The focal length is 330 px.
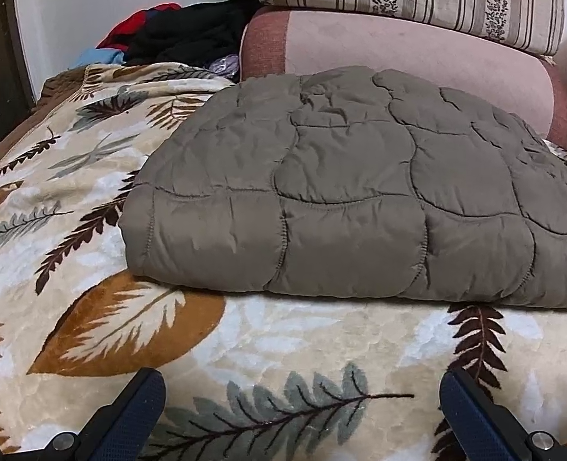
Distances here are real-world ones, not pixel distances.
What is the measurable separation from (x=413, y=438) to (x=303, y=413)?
7.6 centimetres

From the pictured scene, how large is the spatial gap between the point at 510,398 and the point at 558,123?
0.74 m

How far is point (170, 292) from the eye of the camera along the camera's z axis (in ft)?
0.86

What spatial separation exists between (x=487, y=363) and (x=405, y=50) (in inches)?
23.90

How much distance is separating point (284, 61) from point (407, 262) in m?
0.55

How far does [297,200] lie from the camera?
0.732ft

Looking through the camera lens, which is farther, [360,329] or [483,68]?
[483,68]

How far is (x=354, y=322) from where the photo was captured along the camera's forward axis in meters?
0.24

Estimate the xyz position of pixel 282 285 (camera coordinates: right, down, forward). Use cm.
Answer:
(-0.1, 3.9, 23.0)

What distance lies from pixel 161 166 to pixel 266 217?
0.349 ft

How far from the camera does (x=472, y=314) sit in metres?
0.25

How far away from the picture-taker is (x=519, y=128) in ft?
1.19

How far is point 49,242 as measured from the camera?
30.1cm

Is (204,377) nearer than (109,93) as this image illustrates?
Yes

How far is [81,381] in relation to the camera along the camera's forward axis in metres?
0.19

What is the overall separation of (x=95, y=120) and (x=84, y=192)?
28.5cm

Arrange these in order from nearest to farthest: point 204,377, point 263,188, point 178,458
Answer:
point 178,458, point 204,377, point 263,188

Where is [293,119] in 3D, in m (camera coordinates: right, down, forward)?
(0.008, -0.105, 0.295)

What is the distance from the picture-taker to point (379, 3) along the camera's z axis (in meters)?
0.55

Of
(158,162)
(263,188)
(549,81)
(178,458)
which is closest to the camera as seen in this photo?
(178,458)

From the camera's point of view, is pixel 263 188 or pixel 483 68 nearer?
pixel 263 188

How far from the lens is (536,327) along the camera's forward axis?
23.2cm

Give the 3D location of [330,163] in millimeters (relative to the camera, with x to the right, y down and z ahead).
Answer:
(33, -49, 231)
